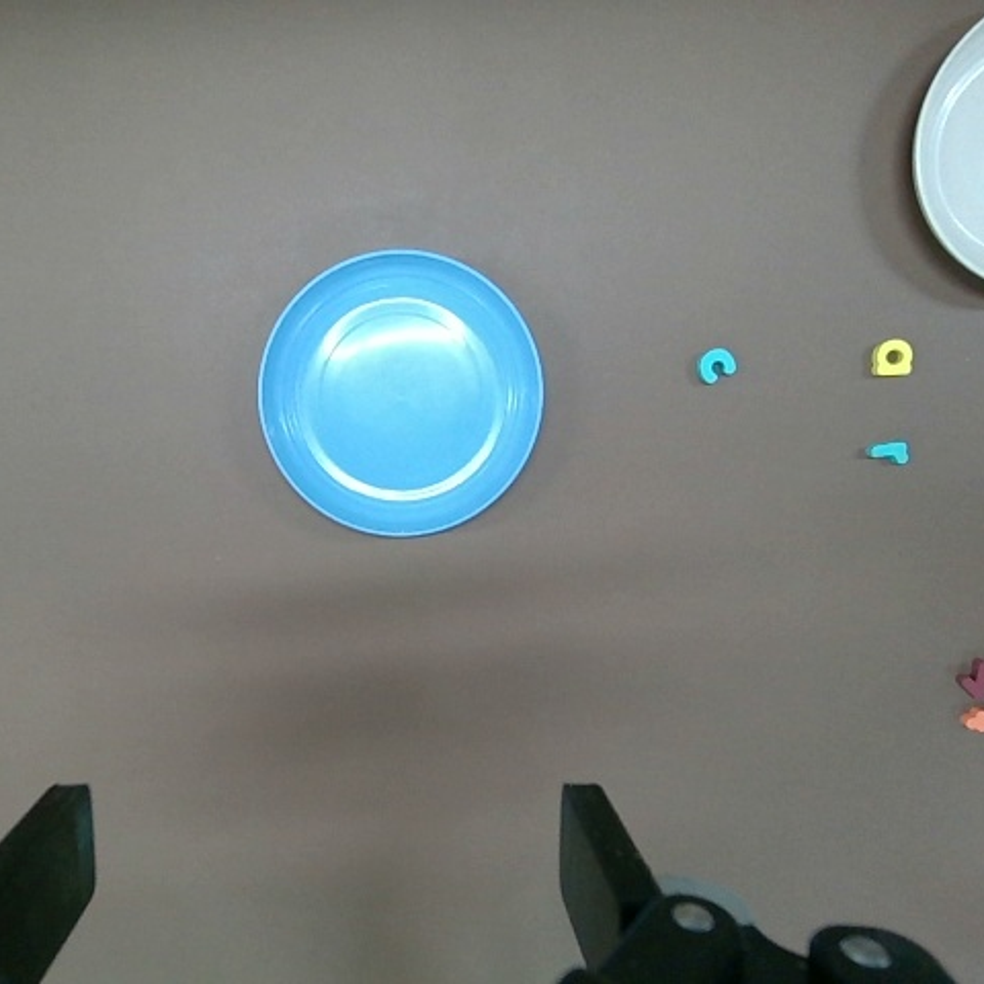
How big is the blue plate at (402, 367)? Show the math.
Real span ≈ 19.8 cm
Opposite edges: (400, 251), (400, 536)
Apparent span = 536 − 251 = 285 px
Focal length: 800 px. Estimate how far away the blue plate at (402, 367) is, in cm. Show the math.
Depth = focal length × real span / apparent span = 800 × 19.8 / 285 = 55.6 cm
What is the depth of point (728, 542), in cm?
58.1
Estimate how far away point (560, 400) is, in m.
0.571
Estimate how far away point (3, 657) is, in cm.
60.6
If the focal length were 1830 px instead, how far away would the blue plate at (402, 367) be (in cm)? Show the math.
Depth = focal length × real span / apparent span = 1830 × 19.8 / 285 = 127.1 cm
